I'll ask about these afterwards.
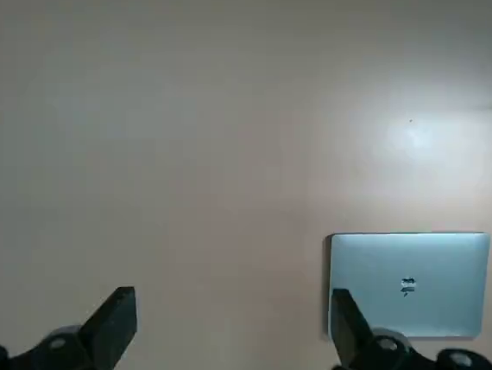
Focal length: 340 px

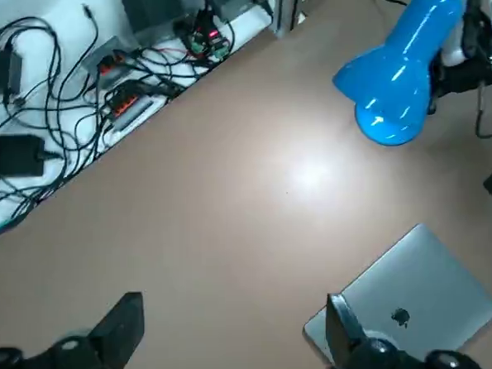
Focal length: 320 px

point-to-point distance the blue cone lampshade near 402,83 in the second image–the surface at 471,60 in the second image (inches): 8.0
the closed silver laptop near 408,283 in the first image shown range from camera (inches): 24.9
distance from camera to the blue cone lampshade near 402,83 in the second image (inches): 12.9
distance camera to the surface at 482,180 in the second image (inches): 24.0
